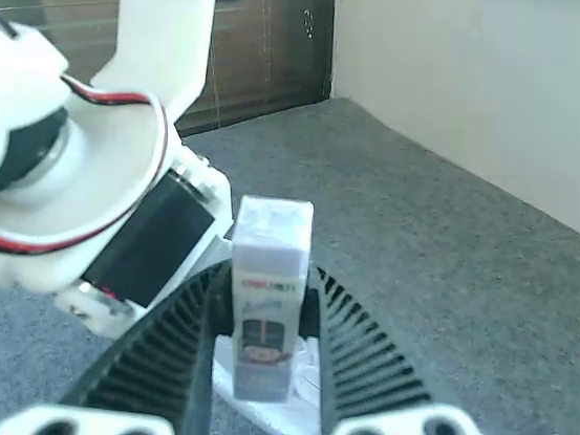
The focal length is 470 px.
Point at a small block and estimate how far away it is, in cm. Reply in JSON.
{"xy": [270, 246], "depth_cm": 10.5}
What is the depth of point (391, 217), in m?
0.51
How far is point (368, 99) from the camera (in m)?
0.72
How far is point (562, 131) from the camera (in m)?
0.48
